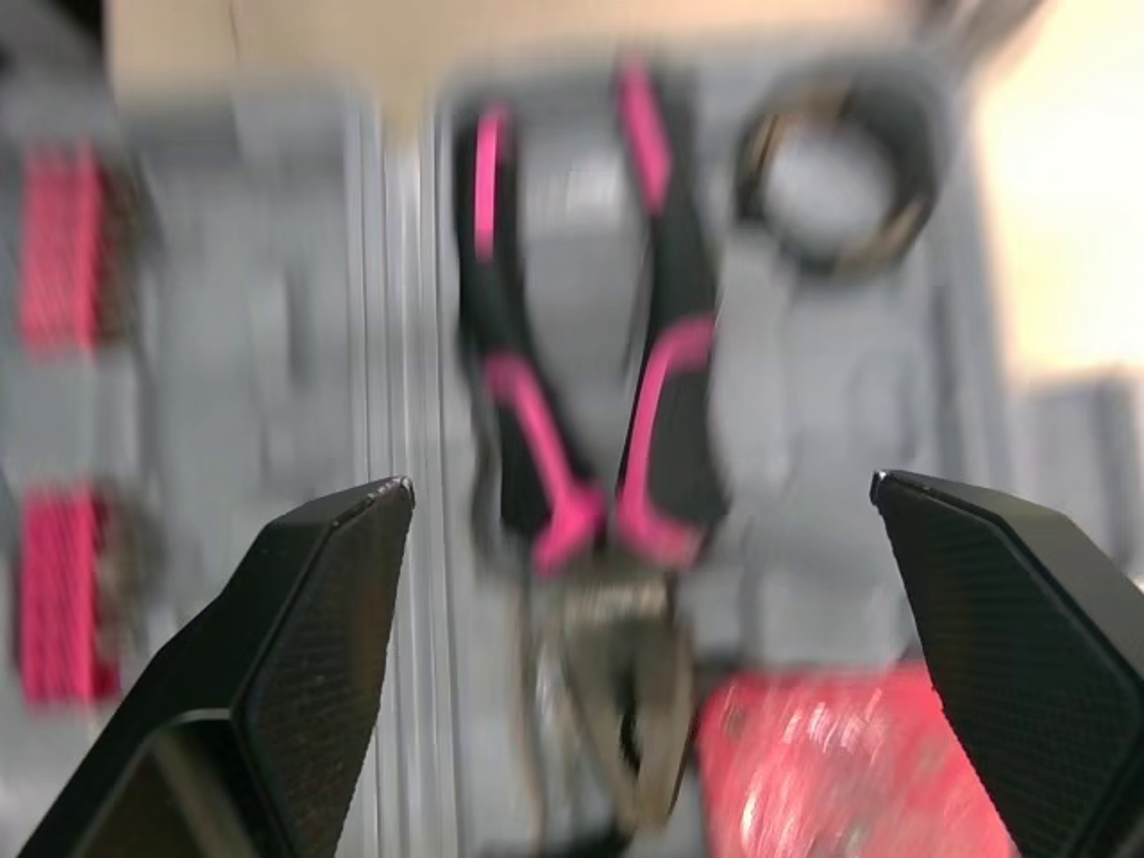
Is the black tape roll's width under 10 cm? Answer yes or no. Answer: yes
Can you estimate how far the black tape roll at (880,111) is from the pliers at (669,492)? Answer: approx. 10.2 cm
